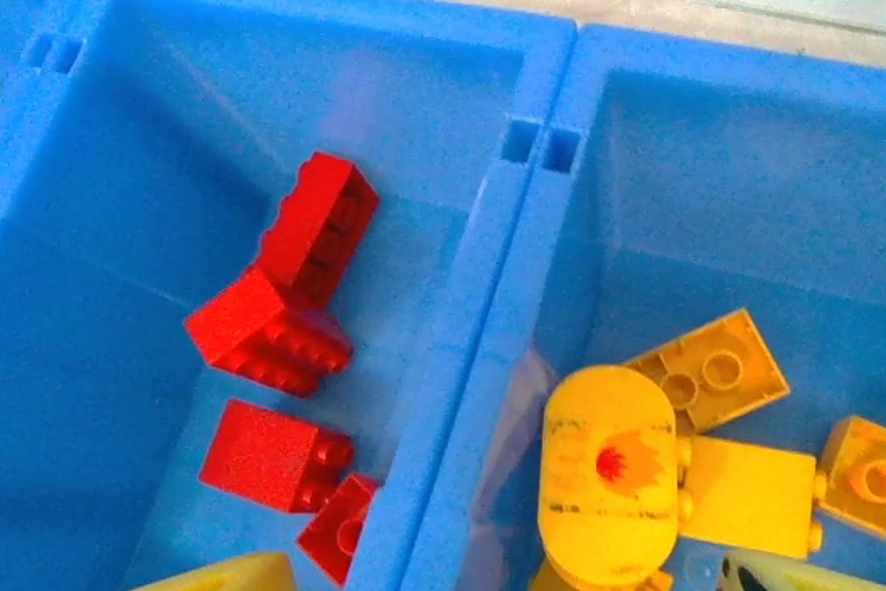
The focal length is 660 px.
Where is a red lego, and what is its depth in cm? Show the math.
Location: (283, 462)
Edges: (264, 503), (292, 419)
Apparent size = sqrt((292 - 264)**2 + (503 - 419)**2) = 89 px
True size ~ 3.1 cm
Depth = focal length * true size / apparent size = 660 * 3.1 / 89 = 23.0 cm
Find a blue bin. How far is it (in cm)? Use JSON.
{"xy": [856, 204], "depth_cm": 18.6}
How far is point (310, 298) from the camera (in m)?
0.267
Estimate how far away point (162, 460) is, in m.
0.270
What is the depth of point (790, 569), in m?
0.083
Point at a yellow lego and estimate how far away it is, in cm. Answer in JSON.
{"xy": [885, 477], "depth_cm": 21.1}
